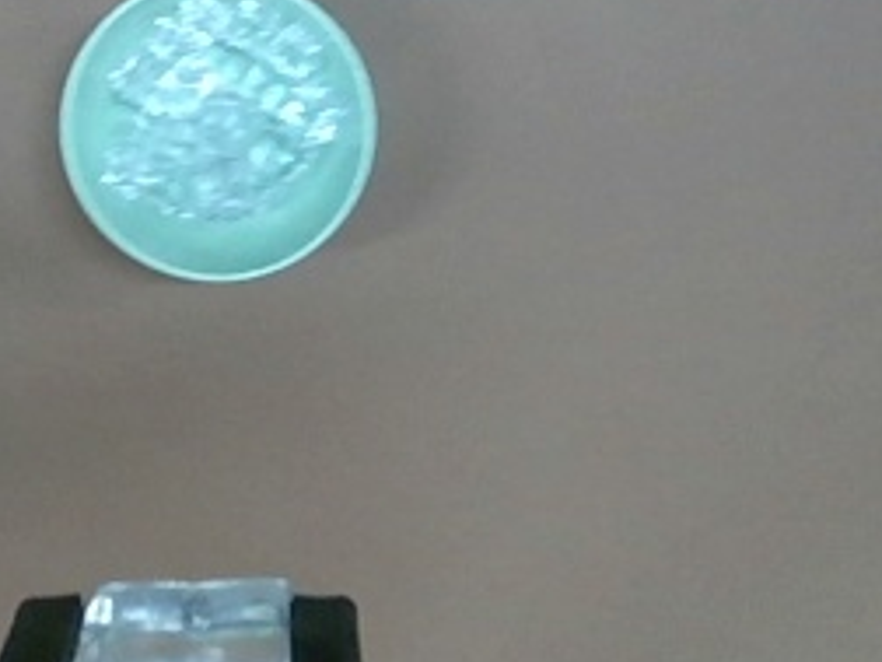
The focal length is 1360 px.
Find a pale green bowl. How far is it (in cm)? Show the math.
Position in the image: (208, 250)
Opposite edges: (61, 127), (376, 127)
Size in pixels = 376 − 61 = 315 px
Real size ≈ 13.7 cm
Distance from the camera = focal length × real size ÷ size in pixels = 1360 × 13.7 ÷ 315 = 59.1 cm
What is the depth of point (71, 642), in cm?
14.7
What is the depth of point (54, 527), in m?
0.667
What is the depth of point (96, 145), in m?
0.601
